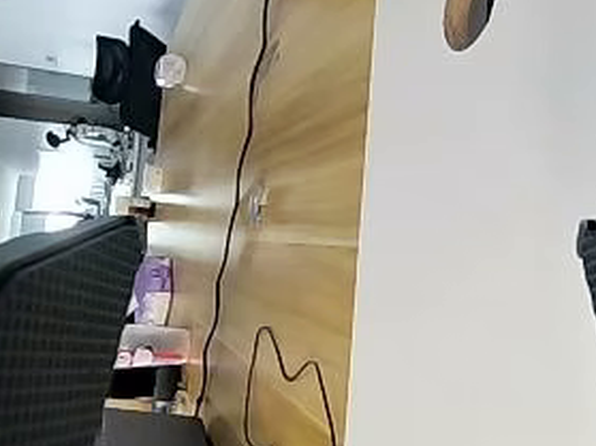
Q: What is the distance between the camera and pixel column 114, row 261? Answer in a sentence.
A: The distance between the lens and pixel column 114, row 261 is 9.1 centimeters.
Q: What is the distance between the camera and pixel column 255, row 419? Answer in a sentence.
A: The distance between the lens and pixel column 255, row 419 is 64.8 centimeters.
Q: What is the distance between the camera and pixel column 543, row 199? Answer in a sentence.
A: The distance between the lens and pixel column 543, row 199 is 24.9 centimeters.
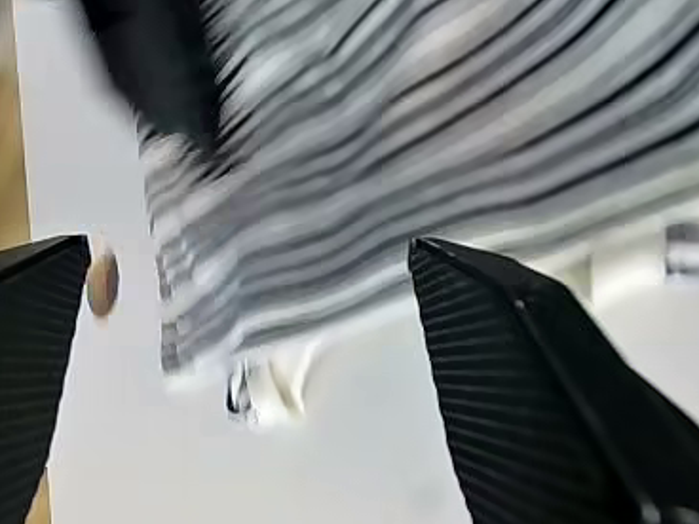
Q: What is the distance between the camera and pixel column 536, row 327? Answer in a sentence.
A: The distance between the lens and pixel column 536, row 327 is 6.8 centimeters.
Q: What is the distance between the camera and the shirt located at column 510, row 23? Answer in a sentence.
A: The distance between the lens and the shirt located at column 510, row 23 is 18.0 centimeters.
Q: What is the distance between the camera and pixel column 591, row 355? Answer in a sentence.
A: The distance between the lens and pixel column 591, row 355 is 6.6 centimeters.
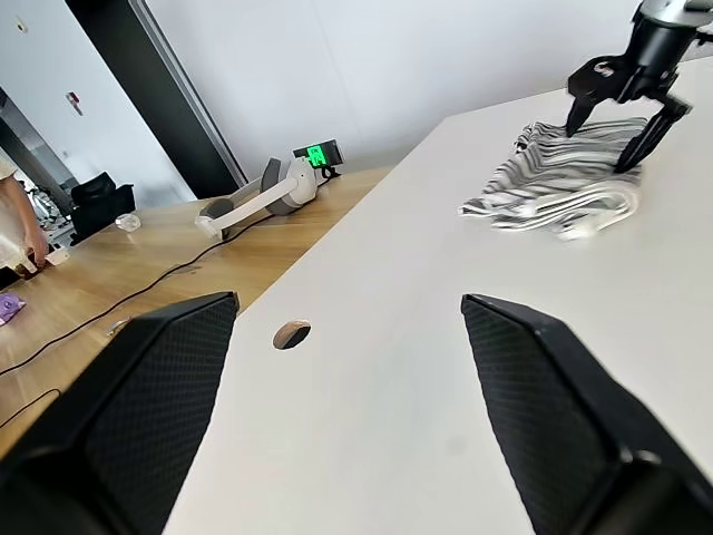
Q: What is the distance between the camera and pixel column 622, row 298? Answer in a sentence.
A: The distance between the lens and pixel column 622, row 298 is 26.9 centimeters.
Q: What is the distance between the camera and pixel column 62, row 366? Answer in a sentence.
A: The distance between the lens and pixel column 62, row 366 is 57.4 centimeters.
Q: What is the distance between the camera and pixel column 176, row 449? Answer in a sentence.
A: The distance between the lens and pixel column 176, row 449 is 6.8 centimeters.
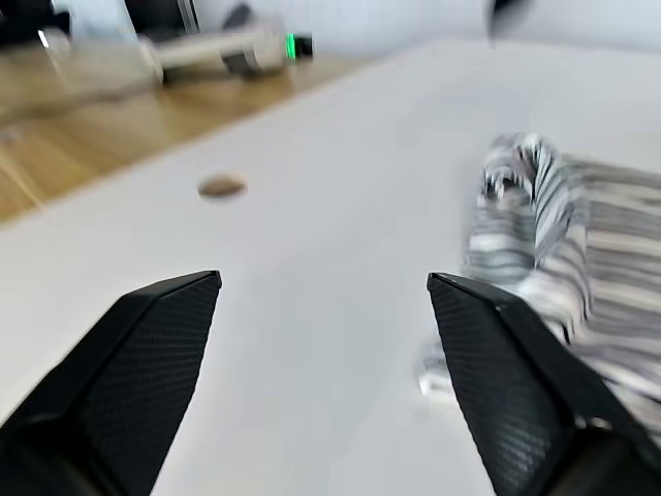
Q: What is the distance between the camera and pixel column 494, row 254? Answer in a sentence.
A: The distance between the lens and pixel column 494, row 254 is 20.7 centimeters.
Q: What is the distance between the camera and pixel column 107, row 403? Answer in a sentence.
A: The distance between the lens and pixel column 107, row 403 is 5.4 centimeters.
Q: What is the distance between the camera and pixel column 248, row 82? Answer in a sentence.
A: The distance between the lens and pixel column 248, row 82 is 61.4 centimeters.
